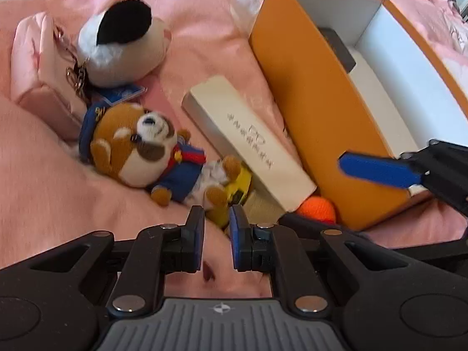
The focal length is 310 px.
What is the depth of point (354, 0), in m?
0.406
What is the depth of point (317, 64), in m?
0.290
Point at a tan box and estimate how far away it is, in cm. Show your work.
Pixel: (214, 104)
Opposite edges: (197, 85), (299, 206)
Apparent size = sqrt((299 - 197)^2 + (206 - 85)^2) = 158 px
True size ≈ 15.5 cm
Depth = focal length * true size / apparent size = 310 * 15.5 / 158 = 30.4 cm
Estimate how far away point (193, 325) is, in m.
0.054
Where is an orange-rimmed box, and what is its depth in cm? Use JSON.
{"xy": [389, 96], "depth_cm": 44.5}
